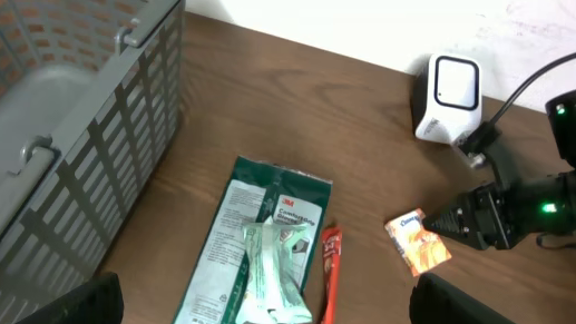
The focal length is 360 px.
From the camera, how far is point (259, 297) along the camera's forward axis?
0.389 metres

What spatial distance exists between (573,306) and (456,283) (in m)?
0.163

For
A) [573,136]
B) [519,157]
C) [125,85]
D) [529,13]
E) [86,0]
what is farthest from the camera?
[519,157]

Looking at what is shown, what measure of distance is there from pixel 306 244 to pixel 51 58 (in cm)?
45.2

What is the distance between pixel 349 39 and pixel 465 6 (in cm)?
18.2

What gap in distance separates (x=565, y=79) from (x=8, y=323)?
80.5cm

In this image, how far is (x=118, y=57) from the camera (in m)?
0.235

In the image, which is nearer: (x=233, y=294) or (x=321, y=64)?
(x=233, y=294)

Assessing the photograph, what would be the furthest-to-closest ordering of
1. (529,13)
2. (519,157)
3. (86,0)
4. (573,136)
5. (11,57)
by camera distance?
(519,157)
(529,13)
(11,57)
(86,0)
(573,136)

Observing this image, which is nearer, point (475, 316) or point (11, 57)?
point (475, 316)

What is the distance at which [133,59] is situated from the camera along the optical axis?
0.782ft

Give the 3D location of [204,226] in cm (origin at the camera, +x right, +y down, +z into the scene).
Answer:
(-10.9, 8.4, 46.4)

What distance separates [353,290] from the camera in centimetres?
46.0

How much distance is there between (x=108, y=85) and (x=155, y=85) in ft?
0.357

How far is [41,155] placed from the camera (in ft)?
0.603

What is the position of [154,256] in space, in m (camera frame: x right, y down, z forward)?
(-0.165, 0.116, 0.433)

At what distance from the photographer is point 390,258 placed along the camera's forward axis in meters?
0.491

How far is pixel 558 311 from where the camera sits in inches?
19.58

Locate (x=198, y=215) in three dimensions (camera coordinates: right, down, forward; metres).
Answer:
(-0.118, 0.071, 0.471)

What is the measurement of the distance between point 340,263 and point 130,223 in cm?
27.4

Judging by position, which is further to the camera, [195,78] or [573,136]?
[195,78]

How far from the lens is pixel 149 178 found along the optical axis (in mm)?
484

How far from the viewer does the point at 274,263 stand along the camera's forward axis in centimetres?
40.2
